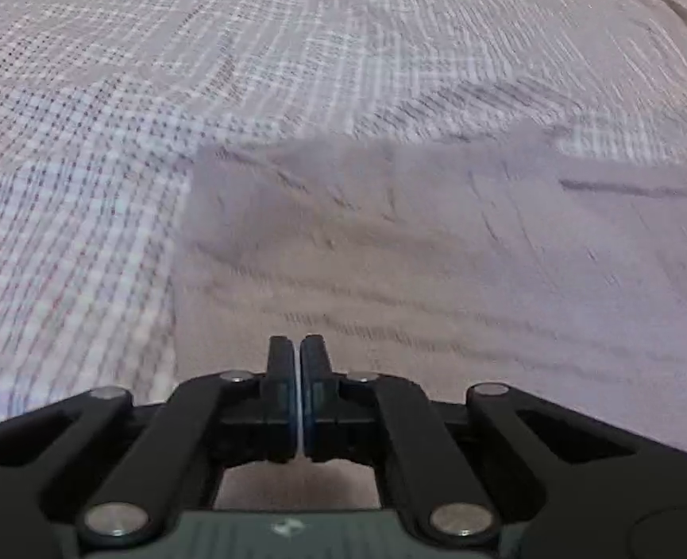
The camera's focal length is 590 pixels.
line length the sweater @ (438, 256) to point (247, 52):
197 millimeters
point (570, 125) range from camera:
345 millimeters
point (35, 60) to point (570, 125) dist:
335 millimeters
